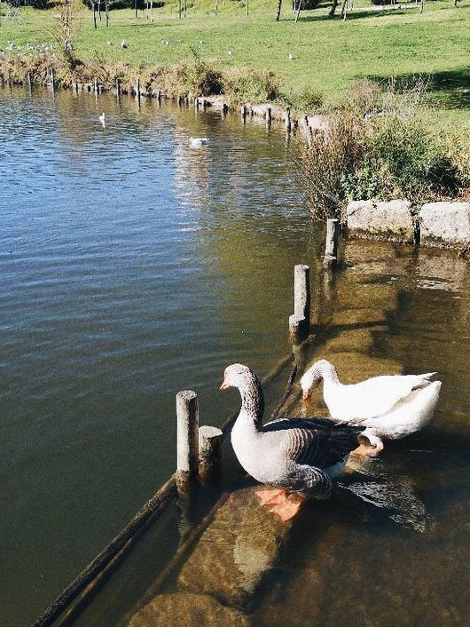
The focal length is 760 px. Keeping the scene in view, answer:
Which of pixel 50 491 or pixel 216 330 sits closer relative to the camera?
pixel 50 491

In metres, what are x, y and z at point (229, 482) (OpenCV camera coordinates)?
(-0.06, 1.94, 8.79)

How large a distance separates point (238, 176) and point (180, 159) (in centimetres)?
361

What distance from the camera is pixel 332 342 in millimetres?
12154

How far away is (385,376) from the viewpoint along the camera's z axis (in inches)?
383

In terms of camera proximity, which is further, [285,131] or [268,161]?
[285,131]

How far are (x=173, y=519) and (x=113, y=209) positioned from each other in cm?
1344

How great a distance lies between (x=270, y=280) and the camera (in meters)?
15.0

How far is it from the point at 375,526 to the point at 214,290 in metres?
7.12

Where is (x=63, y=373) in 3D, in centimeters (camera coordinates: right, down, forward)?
(-249, 86, 1111)

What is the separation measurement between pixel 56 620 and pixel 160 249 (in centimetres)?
1100

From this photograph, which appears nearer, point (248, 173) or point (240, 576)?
point (240, 576)

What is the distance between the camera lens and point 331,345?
12008 millimetres

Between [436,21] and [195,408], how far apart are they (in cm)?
5028

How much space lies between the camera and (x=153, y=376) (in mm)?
11026

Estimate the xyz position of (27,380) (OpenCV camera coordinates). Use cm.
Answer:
(-294, 95, 1091)

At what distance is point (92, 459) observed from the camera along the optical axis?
30.0 ft

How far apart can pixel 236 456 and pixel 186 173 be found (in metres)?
16.7

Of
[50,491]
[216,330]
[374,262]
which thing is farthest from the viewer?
[374,262]

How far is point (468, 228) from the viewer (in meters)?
16.0

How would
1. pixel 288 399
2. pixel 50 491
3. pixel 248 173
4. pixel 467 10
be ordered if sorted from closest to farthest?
1. pixel 50 491
2. pixel 288 399
3. pixel 248 173
4. pixel 467 10

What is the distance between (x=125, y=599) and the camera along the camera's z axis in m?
7.01

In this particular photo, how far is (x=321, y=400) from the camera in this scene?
410 inches
